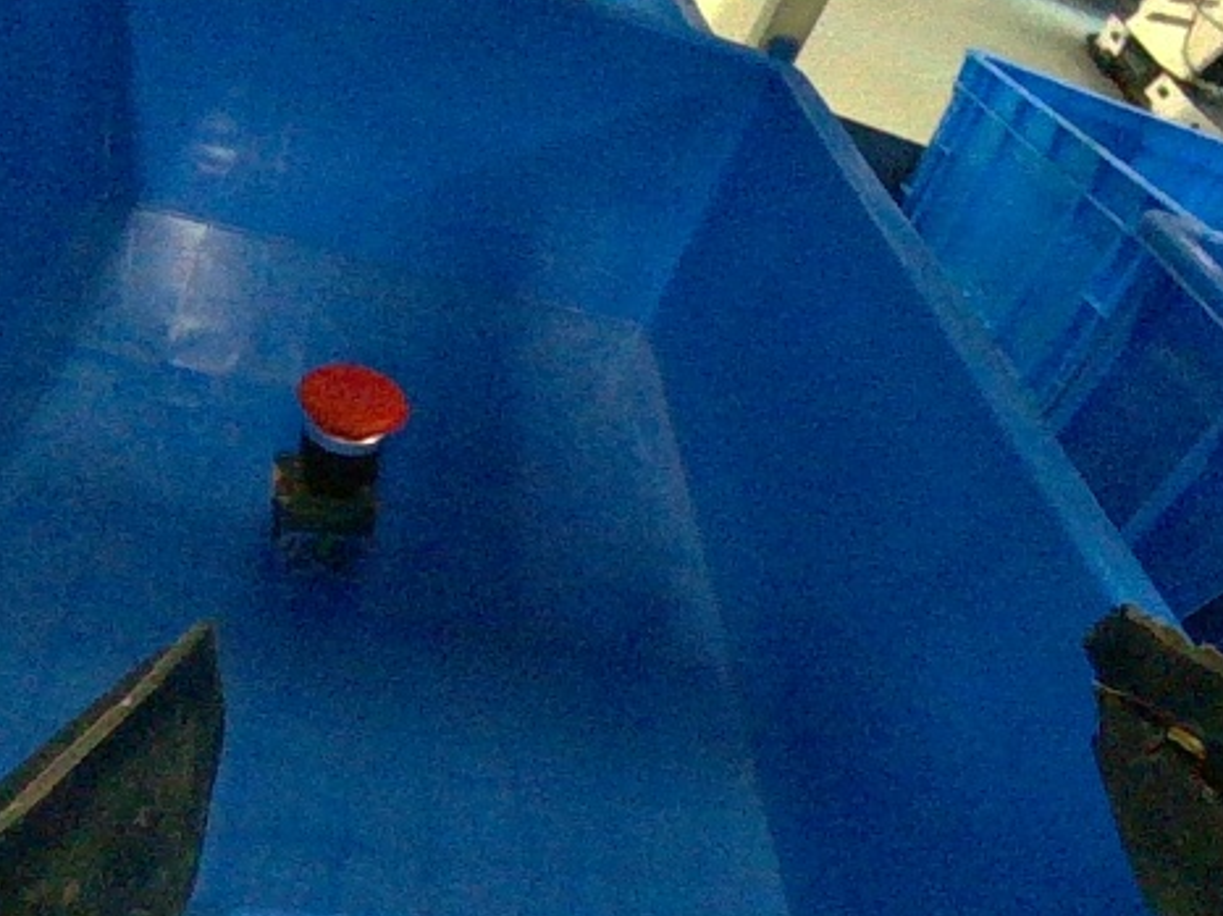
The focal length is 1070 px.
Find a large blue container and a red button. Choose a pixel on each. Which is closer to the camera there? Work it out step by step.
Large blue container: pixel (699, 657), depth ~ 44.4 cm
Red button: pixel (350, 402), depth ~ 37.5 cm
Comparison: 37.5 < 44.4
Closer: red button
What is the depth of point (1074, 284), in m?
0.738
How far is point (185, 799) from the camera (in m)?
0.092
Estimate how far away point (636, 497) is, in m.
0.510
